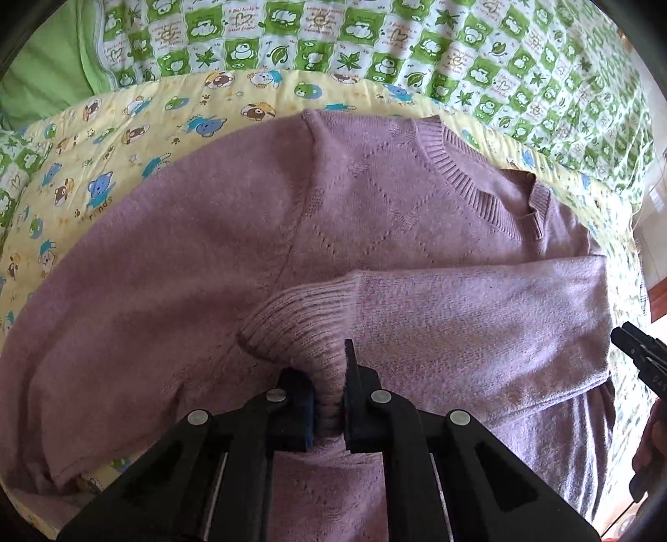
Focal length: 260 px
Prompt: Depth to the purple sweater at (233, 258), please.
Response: Roughly 149 mm from the viewpoint.

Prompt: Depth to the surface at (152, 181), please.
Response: Roughly 148 mm from the viewpoint.

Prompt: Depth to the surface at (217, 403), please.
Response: Roughly 117 mm from the viewpoint.

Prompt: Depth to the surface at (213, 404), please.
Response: Roughly 117 mm from the viewpoint.

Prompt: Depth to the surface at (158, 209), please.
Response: Roughly 147 mm from the viewpoint.

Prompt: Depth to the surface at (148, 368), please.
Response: Roughly 117 mm from the viewpoint.

